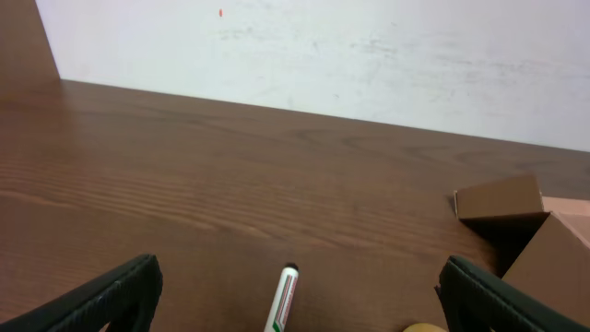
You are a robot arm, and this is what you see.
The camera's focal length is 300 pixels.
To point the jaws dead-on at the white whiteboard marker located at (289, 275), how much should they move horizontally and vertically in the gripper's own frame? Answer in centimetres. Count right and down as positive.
(-0.6, 13.4)
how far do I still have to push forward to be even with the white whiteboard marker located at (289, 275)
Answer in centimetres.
12.8
